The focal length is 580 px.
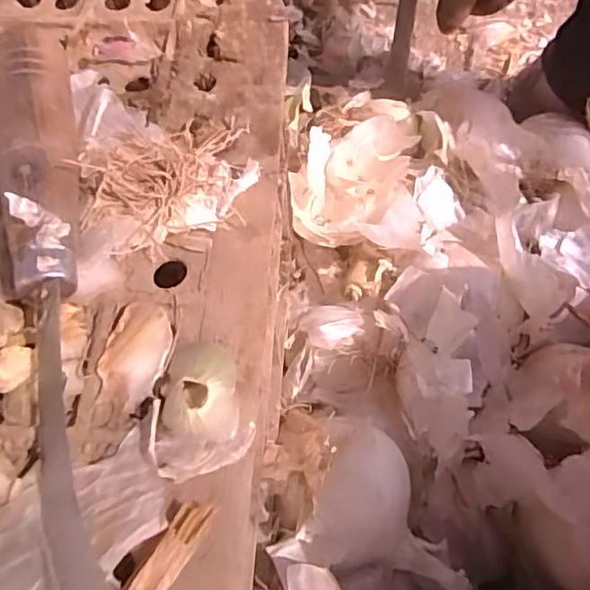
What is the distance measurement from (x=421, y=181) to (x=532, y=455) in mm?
204

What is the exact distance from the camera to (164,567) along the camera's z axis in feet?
0.449

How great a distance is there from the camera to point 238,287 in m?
0.178

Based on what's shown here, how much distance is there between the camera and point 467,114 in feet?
1.569

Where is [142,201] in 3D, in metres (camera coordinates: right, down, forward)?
(-0.047, -0.029, 0.181)

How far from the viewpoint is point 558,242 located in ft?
1.343

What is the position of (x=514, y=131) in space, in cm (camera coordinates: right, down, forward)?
(17.5, -13.0, 46.6)

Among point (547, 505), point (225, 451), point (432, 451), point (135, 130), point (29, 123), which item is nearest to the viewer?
point (225, 451)

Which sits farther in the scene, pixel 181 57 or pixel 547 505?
pixel 547 505

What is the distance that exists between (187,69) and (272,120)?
0.046 meters

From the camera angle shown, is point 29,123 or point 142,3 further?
point 142,3

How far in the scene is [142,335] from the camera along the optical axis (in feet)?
0.551

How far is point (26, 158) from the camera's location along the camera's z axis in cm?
17.0

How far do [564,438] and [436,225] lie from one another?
0.523ft

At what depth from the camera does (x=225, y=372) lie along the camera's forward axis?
0.159 meters

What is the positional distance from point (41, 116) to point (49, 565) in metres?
0.126

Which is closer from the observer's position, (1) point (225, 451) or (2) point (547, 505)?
(1) point (225, 451)

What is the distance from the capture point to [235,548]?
0.468 ft

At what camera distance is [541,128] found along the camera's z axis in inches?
18.71

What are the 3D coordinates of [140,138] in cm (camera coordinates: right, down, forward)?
(-5.1, -5.2, 19.3)

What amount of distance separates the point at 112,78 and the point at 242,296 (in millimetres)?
114

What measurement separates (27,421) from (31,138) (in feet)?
0.268

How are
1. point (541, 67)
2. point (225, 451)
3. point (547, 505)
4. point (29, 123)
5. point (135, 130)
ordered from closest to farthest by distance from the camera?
point (225, 451) < point (29, 123) < point (135, 130) < point (547, 505) < point (541, 67)
